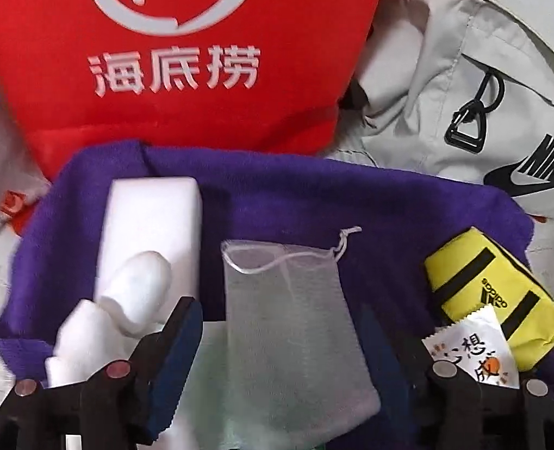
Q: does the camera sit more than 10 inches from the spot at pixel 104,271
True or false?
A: False
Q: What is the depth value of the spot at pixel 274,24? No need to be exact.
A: 15 centimetres, roughly.
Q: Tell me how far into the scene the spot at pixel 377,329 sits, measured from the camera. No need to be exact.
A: It's roughly 10 centimetres from the lens.
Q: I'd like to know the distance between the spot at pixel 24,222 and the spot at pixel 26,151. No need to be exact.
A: 6 centimetres
